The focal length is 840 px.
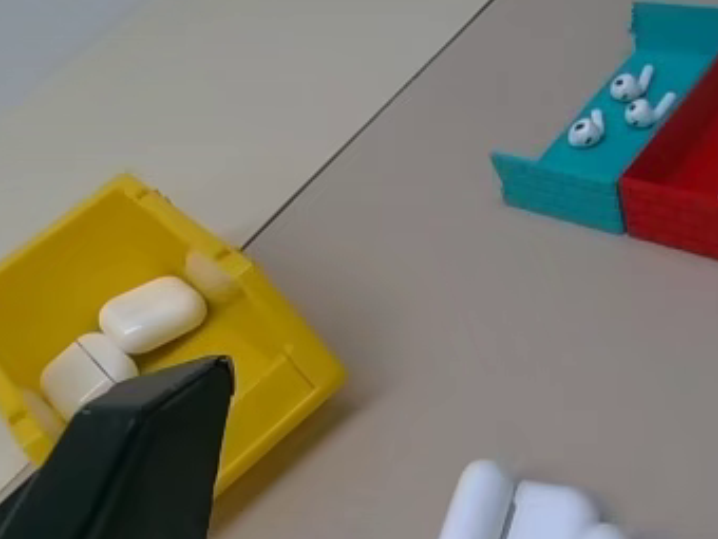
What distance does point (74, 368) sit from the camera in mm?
427

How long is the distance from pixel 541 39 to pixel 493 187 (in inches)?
5.80

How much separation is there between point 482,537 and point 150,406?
0.707ft

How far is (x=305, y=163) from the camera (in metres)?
0.533

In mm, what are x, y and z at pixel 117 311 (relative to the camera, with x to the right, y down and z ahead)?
(-121, 22, 427)

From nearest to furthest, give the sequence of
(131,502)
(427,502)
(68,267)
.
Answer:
(131,502) < (427,502) < (68,267)

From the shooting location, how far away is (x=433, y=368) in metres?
0.364

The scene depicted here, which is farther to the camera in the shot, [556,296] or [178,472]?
[556,296]

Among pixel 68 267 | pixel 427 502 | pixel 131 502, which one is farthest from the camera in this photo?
pixel 68 267

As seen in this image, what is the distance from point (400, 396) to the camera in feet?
1.183

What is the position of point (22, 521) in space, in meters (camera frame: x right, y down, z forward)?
(-0.026, 0.020, 0.065)

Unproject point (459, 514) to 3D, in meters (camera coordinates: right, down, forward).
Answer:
(0.035, 0.084, 0.276)

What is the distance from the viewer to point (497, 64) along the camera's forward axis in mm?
535

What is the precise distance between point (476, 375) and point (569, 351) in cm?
4.1

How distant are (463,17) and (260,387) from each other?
1.196ft

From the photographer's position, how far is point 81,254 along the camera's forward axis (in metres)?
0.438

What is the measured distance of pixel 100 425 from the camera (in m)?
0.075

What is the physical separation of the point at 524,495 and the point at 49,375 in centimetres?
26.5

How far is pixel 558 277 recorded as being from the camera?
1.233 feet

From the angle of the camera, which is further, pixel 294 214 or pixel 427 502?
pixel 294 214

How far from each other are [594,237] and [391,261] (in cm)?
10.5

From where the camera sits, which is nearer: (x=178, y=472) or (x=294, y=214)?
(x=178, y=472)

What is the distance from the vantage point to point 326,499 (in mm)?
335
